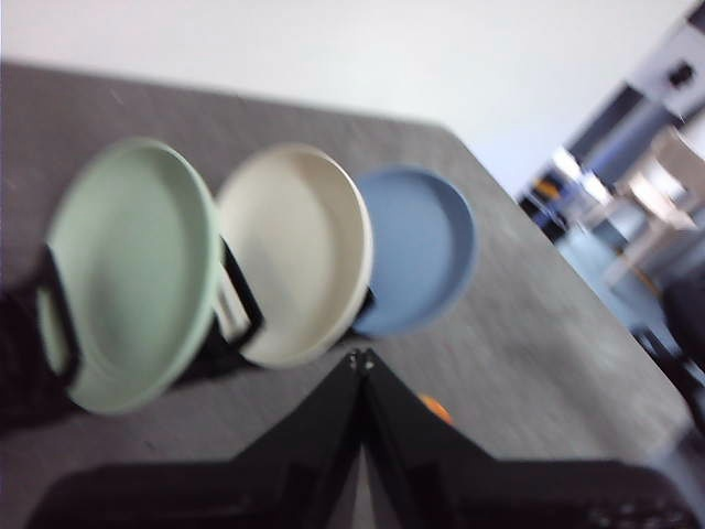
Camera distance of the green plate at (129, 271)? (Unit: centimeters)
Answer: 39.0 centimeters.
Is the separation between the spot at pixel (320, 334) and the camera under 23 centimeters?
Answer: No.
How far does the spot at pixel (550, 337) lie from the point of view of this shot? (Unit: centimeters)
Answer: 78.3 centimeters.
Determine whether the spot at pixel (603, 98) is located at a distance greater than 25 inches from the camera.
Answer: Yes.
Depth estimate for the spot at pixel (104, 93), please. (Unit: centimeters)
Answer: 66.2 centimeters.
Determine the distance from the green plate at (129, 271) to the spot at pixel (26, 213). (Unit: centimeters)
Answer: 18.5 centimeters.
